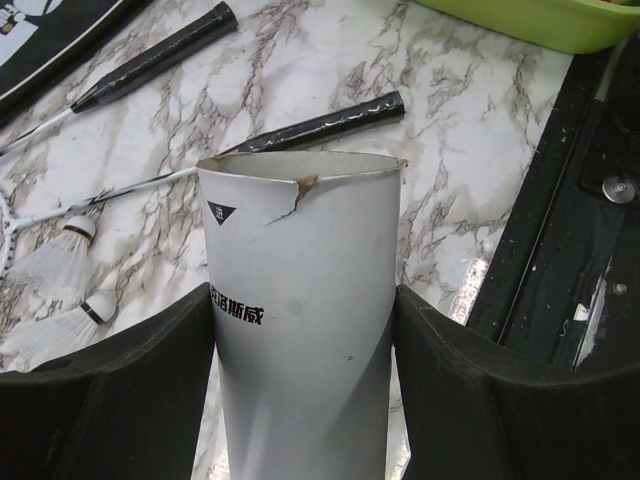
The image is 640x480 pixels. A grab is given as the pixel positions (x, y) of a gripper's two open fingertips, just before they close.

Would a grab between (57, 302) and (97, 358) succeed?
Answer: Yes

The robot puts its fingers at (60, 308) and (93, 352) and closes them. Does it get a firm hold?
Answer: Yes

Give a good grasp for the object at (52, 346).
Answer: [[67, 305], [78, 361]]

